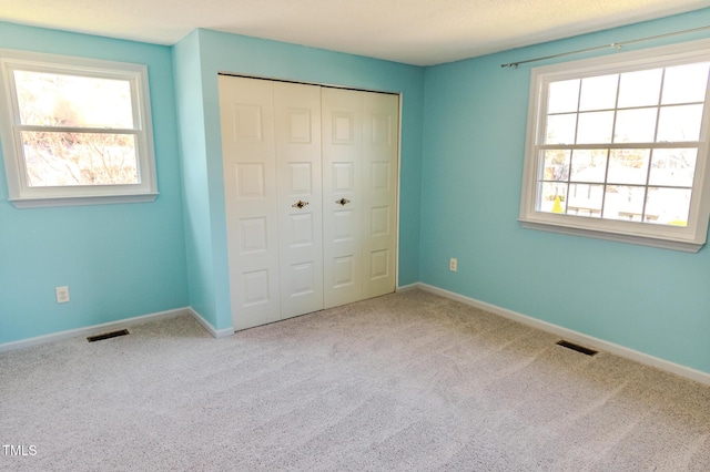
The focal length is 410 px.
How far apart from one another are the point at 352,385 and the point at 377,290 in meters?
1.67

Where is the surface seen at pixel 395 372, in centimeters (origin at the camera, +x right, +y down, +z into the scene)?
(26, 89, 265)

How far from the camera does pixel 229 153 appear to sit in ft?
9.92

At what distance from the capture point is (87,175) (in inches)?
121

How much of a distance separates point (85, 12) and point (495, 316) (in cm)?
369

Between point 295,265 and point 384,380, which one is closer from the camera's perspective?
point 384,380

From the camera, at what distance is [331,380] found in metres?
2.55

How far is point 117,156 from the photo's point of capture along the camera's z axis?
3.16 metres

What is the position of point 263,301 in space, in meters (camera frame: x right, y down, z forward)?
(-0.75, 0.54, 3.36)

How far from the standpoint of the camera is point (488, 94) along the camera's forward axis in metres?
3.50

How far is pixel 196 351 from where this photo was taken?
2928 mm

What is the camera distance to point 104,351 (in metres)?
2.91

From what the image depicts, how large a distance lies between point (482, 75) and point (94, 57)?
9.95ft

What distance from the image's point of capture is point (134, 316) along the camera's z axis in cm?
338

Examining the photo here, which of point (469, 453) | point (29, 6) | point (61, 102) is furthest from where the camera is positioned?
point (61, 102)

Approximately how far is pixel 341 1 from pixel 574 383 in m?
2.66

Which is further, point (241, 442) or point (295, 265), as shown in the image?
point (295, 265)

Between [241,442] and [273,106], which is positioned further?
[273,106]

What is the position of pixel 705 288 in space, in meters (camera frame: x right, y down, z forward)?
(2.15, 0.32, 2.51)

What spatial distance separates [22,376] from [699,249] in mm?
4264

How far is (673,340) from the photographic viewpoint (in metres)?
2.65

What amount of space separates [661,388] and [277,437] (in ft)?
7.51

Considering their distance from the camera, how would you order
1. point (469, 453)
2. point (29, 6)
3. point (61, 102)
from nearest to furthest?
1. point (469, 453)
2. point (29, 6)
3. point (61, 102)
